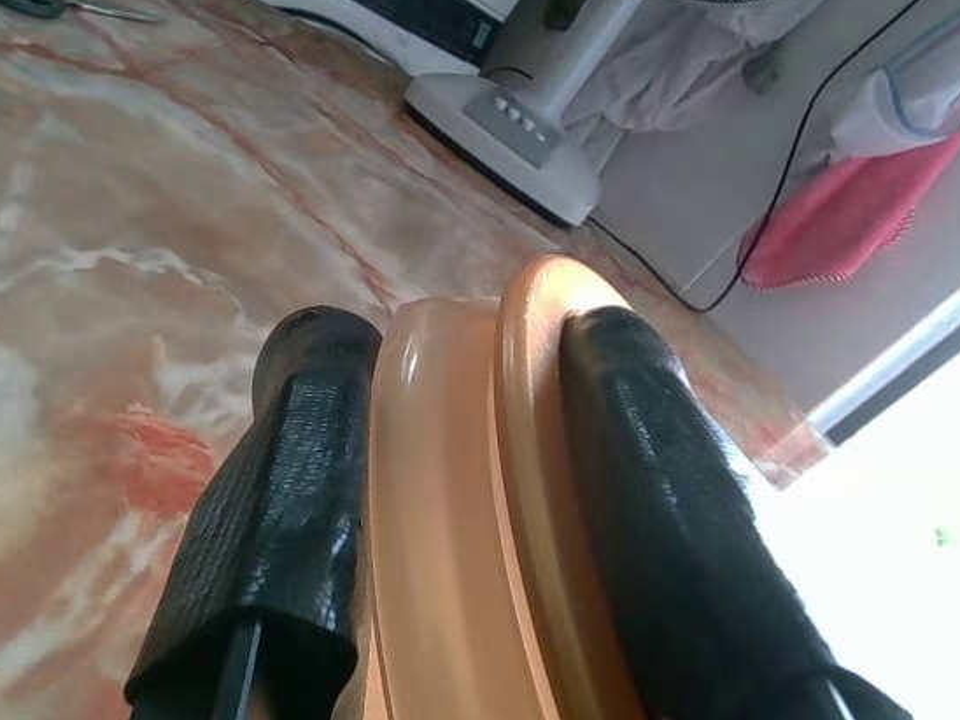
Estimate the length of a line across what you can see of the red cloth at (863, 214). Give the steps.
Actual size ≈ 9.9 cm
Edge pixels: (828, 168), (887, 244)
Size in pixels = √((887 - 828)² + (244 - 168)²) = 96 px
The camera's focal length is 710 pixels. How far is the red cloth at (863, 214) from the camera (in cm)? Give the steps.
Distance = focal length × actual size / size in pixels = 710 × 9.9 / 96 = 73.2 cm
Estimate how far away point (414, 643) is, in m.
0.071
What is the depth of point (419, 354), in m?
0.093
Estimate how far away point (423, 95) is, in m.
0.678
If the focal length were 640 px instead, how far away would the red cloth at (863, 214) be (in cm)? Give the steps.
Distance = focal length × actual size / size in pixels = 640 × 9.9 / 96 = 66.0 cm
